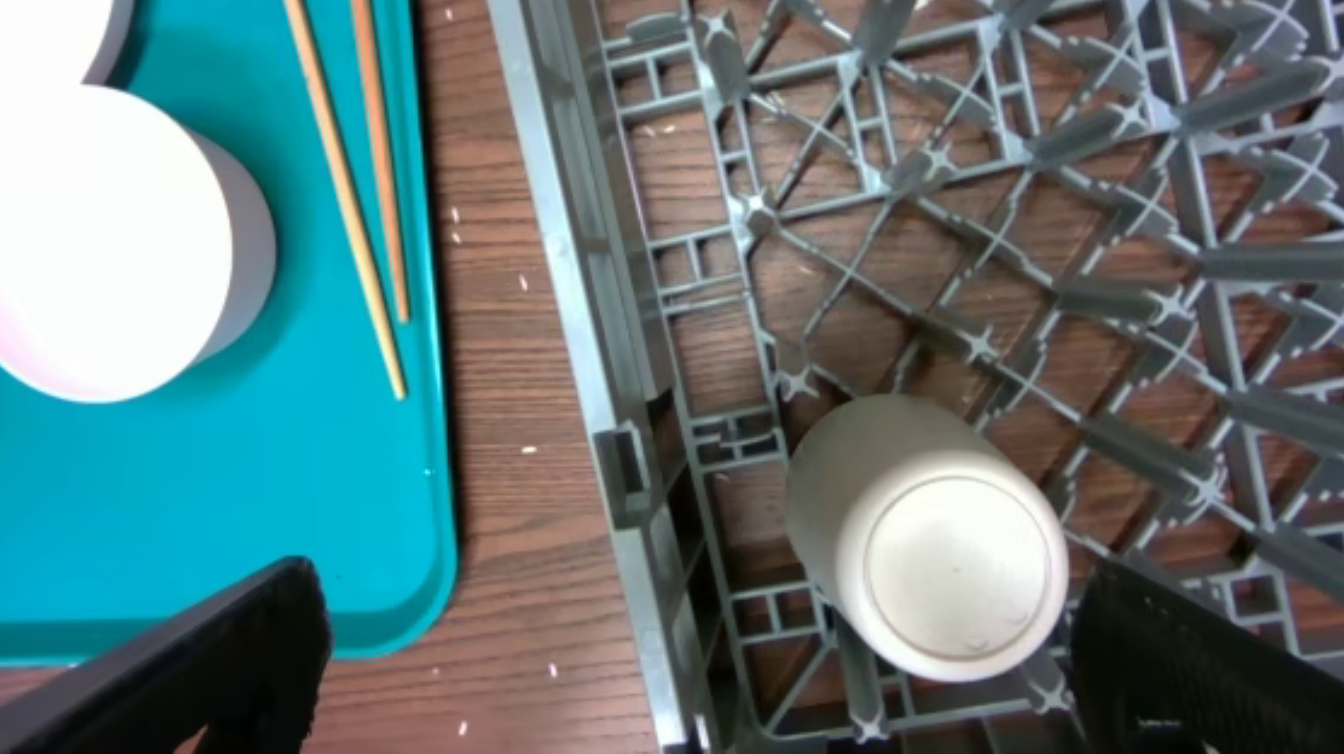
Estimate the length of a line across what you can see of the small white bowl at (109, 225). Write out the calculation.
Actual size ~ 12.2 cm
Edge pixels: (17, 98), (181, 371)
Apparent size = sqrt((181 - 17)**2 + (371 - 98)**2) = 318 px
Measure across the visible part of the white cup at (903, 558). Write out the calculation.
Actual size ~ 5.4 cm
Edge pixels: (845, 617), (1004, 458)
Apparent size = sqrt((1004 - 845)**2 + (617 - 458)**2) = 225 px
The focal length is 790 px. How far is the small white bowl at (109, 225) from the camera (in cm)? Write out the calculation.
Distance from the camera = focal length * actual size / apparent size = 790 * 12.2 / 318 = 30.3 cm
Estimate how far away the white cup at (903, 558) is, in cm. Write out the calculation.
Distance from the camera = focal length * actual size / apparent size = 790 * 5.4 / 225 = 19.0 cm
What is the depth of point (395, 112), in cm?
32.2
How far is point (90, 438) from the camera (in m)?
0.353
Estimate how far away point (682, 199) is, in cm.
31.5
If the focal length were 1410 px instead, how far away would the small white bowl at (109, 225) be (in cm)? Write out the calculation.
Distance from the camera = focal length * actual size / apparent size = 1410 * 12.2 / 318 = 54.1 cm
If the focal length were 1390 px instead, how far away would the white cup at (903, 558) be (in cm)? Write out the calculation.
Distance from the camera = focal length * actual size / apparent size = 1390 * 5.4 / 225 = 33.4 cm
